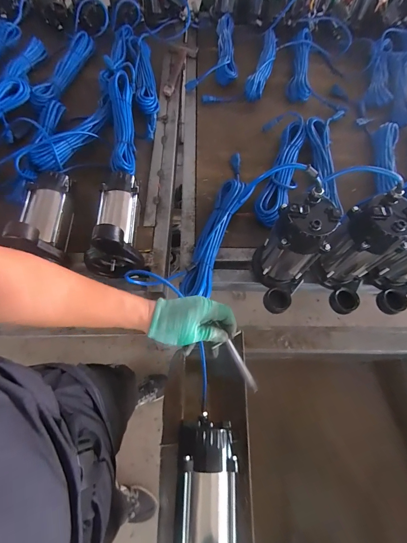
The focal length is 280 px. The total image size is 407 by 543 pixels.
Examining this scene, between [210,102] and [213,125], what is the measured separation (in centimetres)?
8.8

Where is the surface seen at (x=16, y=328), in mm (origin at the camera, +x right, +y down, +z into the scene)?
(-779, 238, 1166)

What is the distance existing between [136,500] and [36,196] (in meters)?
1.112

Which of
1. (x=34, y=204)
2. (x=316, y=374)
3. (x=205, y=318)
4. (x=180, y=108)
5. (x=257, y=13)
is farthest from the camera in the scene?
(x=257, y=13)

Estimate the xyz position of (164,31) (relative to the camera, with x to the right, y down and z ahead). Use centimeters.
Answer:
(-13.7, -85.5, 99.9)

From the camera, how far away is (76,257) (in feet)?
2.157

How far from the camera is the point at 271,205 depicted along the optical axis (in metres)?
0.709

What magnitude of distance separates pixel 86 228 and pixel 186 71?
2.166 ft

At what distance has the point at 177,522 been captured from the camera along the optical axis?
0.409m

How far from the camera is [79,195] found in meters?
0.723

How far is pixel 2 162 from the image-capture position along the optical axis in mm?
694

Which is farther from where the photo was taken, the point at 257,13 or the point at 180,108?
the point at 257,13

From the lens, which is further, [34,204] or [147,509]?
[147,509]

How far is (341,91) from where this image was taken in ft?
2.933

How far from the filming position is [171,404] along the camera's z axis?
54.5 centimetres

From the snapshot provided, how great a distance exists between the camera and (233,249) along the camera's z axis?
69.0 cm

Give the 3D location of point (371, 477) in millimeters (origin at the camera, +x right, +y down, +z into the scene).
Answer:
(366, 449, 613)

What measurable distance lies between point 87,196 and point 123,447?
103.6 cm

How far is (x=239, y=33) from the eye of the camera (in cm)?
105.1

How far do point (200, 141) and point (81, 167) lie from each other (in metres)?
0.348

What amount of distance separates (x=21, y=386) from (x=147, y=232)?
0.444 m

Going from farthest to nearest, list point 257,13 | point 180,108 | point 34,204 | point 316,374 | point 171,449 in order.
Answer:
1. point 257,13
2. point 180,108
3. point 316,374
4. point 34,204
5. point 171,449

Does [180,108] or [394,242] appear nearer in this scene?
[394,242]
